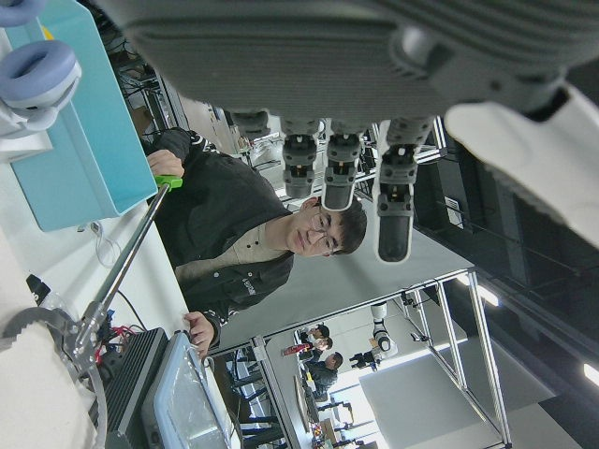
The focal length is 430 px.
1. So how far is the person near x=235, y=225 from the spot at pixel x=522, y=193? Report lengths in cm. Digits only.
134
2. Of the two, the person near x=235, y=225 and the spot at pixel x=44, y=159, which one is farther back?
person near x=235, y=225
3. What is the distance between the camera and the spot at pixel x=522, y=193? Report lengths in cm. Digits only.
9
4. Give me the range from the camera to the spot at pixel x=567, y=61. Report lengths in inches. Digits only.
3
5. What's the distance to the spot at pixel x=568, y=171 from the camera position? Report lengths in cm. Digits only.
8
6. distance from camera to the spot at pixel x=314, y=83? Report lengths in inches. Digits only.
3
